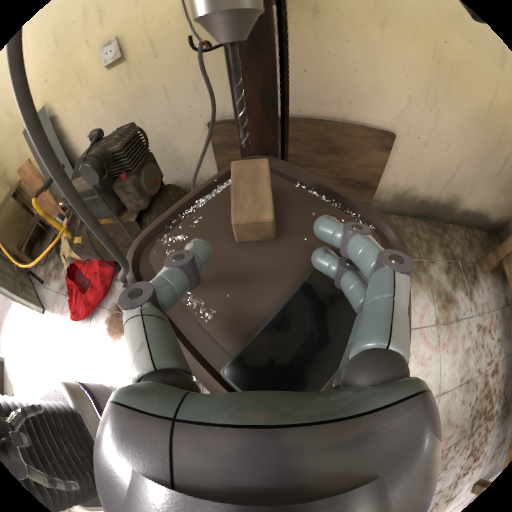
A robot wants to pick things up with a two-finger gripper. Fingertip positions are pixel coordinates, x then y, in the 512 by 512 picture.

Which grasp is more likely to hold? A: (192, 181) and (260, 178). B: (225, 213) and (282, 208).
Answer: B

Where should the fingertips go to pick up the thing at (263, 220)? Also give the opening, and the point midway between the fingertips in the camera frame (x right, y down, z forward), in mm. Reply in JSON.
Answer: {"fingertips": [[224, 208], [282, 202]], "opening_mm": 60, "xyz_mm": [-3, -51, 194]}

